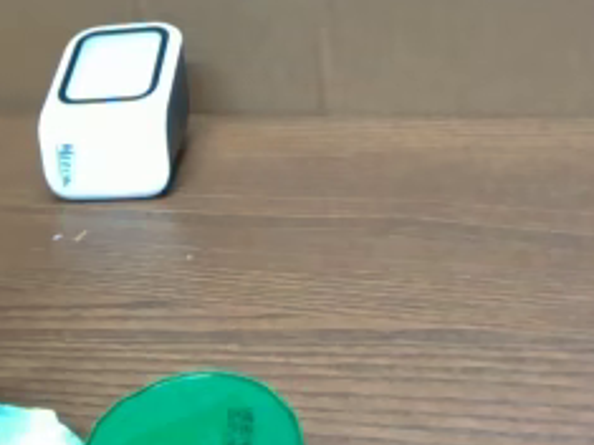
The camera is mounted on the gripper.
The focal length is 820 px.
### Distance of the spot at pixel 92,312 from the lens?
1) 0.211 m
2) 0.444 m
2) 0.444 m

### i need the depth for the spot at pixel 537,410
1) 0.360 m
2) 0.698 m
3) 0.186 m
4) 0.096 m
1) 0.360 m

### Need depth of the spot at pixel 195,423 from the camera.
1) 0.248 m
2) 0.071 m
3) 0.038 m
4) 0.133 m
1) 0.248 m

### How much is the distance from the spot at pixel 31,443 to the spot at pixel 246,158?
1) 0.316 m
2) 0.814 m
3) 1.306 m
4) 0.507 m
1) 0.316 m

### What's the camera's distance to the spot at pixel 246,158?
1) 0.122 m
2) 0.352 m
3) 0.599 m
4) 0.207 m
3) 0.599 m

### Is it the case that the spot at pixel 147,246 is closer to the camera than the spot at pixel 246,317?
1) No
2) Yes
1) No

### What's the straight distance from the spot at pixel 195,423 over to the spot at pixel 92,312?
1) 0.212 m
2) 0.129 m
1) 0.212 m

